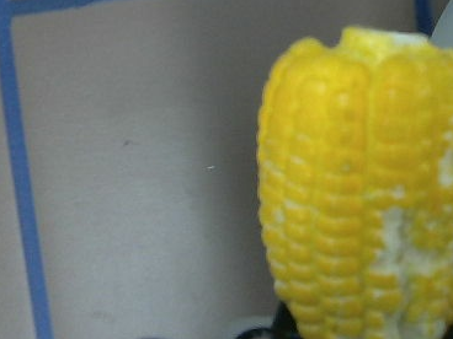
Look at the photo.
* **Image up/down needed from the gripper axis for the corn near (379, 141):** up
